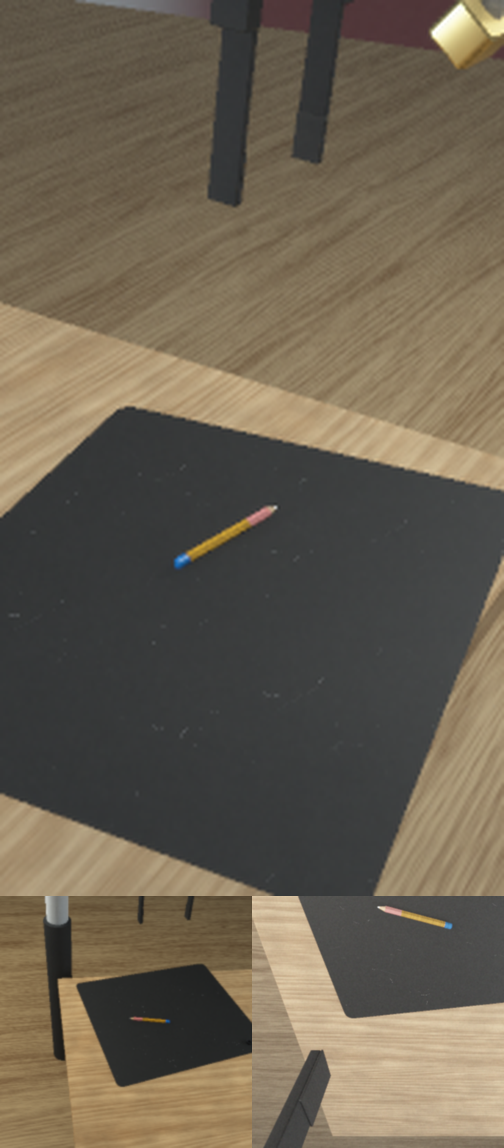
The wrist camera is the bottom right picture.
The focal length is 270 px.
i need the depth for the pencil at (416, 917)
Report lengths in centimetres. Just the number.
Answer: 34.2
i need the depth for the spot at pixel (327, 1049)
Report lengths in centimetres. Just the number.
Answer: 54.1
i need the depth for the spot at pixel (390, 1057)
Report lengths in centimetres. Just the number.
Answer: 54.4
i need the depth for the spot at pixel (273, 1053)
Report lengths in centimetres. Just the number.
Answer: 162.6
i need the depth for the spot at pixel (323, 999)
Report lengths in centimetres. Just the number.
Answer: 45.8
